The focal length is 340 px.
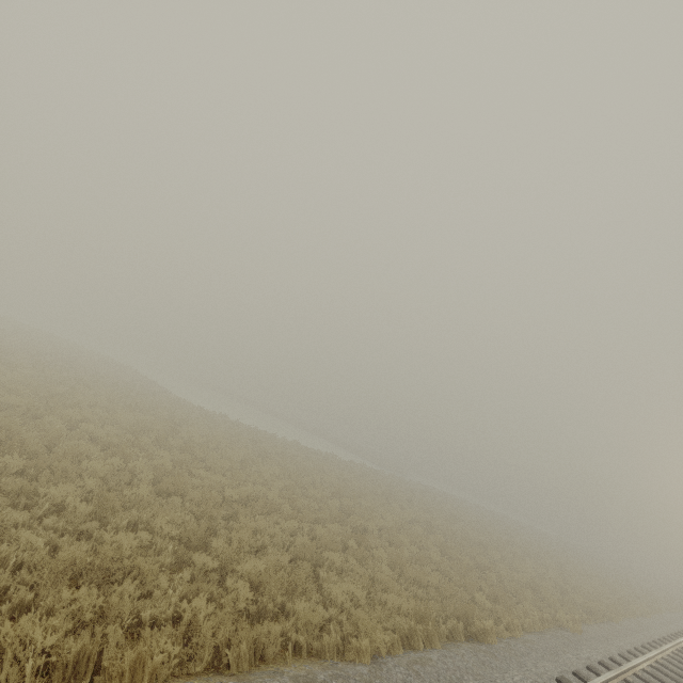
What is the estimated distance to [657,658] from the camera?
11328 mm

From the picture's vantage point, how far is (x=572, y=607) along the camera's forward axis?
1401 cm

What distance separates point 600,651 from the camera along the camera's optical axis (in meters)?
10.2

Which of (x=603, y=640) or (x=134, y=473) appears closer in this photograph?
(x=134, y=473)

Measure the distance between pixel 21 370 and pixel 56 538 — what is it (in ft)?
48.3

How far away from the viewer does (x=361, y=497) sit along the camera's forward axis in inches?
803

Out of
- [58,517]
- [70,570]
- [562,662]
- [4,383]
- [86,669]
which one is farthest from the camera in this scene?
[4,383]

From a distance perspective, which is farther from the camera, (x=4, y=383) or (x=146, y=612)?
(x=4, y=383)

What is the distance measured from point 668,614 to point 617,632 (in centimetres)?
1622

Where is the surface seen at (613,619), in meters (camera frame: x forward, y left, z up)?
(15.23, -12.11, -12.40)

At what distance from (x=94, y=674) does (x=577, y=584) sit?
1048 inches

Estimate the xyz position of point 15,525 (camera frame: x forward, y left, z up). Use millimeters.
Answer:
(6148, 5870, -3314)

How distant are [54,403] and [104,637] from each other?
12163 millimetres

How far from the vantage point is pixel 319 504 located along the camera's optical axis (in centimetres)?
1495

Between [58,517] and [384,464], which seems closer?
[58,517]

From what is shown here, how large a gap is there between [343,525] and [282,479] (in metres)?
4.34

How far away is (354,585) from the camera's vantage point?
8.07 meters

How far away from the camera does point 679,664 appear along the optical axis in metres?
12.0

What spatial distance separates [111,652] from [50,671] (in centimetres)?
61

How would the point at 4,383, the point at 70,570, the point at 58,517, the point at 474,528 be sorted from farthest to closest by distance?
the point at 474,528, the point at 4,383, the point at 58,517, the point at 70,570

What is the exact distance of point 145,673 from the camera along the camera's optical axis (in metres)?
3.77
